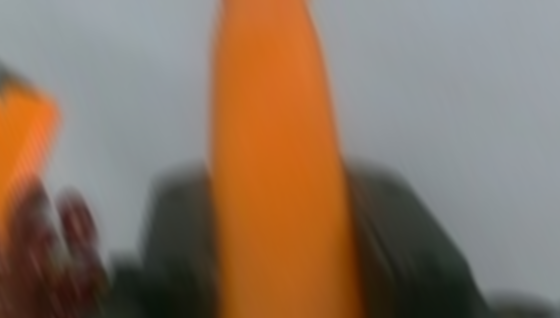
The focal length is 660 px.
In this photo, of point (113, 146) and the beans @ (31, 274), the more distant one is point (113, 146).
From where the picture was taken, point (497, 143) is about 0.211 m away.
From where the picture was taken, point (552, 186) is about 0.202 m away.
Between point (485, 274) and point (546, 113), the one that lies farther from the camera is point (546, 113).
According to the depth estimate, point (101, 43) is 0.217 m from the camera.
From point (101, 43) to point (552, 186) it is 0.148 m.
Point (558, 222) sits 0.194 m from the camera.
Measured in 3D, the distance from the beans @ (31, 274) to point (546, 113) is 0.167 m.
